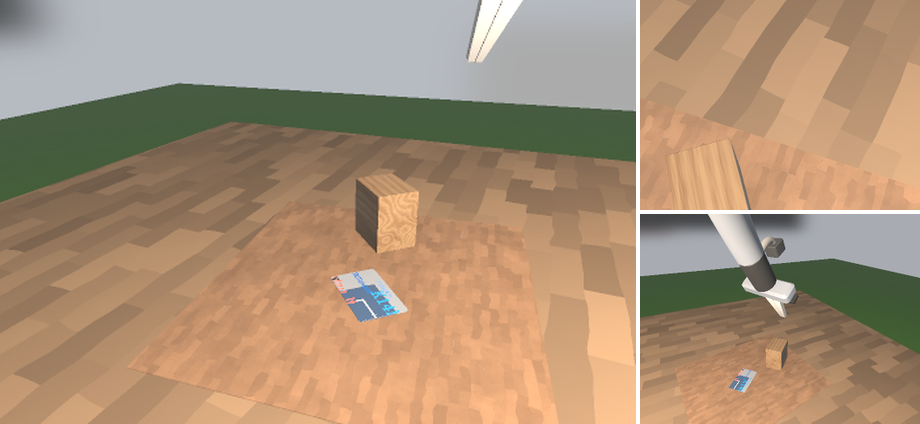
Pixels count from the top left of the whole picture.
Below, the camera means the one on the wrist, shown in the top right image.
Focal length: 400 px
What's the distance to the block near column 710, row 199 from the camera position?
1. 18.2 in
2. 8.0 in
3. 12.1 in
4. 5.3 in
3
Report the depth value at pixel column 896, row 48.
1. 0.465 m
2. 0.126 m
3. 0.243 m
1
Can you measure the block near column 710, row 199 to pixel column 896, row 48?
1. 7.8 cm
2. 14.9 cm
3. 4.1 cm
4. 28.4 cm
4
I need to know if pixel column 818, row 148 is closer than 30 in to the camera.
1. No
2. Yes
2
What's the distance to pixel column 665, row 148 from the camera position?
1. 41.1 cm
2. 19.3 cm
1
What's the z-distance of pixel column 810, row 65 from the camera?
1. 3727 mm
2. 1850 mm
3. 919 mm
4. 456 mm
4
